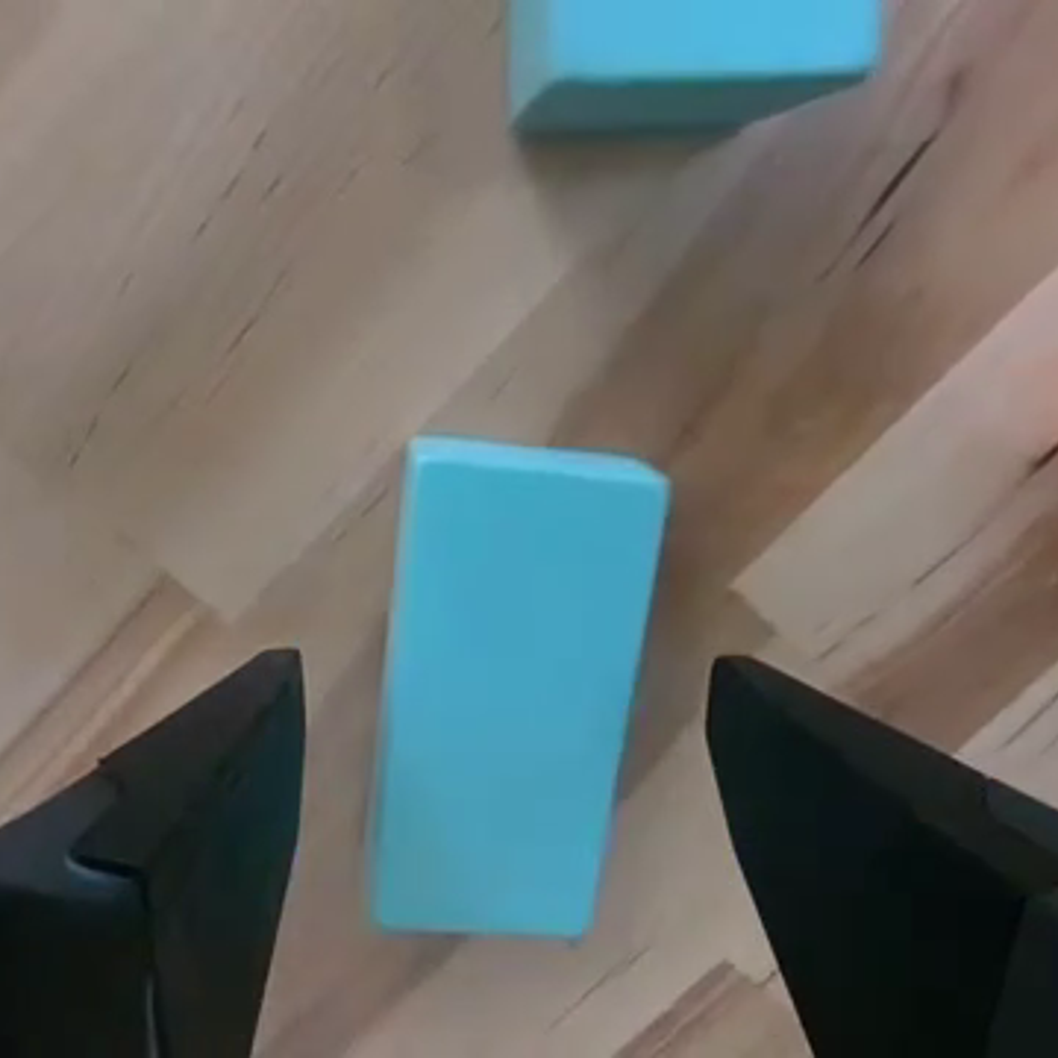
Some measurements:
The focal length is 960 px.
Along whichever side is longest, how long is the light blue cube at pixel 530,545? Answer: 58 millimetres.
